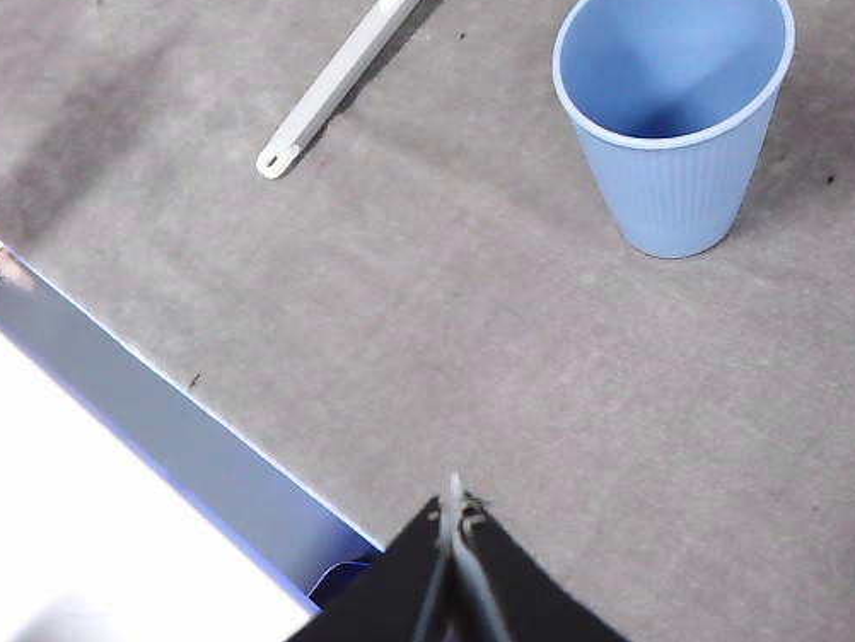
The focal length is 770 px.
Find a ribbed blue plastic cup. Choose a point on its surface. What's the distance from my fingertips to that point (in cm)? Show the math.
Where the fingertips would meet: at (453, 516), depth ~ 13.4 cm
Ribbed blue plastic cup: at (673, 55), depth ~ 30.9 cm
Ahead = object depth - fingertip depth = 30.9 - 13.4 = 17.5 cm
Right of the fingertips ~ 8.8 cm
Down from the fingertips ~ -15.1 cm
Straight-line distance = sqrt(ahead**2 + right**2 + down**2) = sqrt(17.5**2 + 8.8**2 + (-15.1)**2) = 24.7 cm
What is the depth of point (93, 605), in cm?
40.7
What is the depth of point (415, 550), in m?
0.11
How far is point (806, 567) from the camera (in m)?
0.30
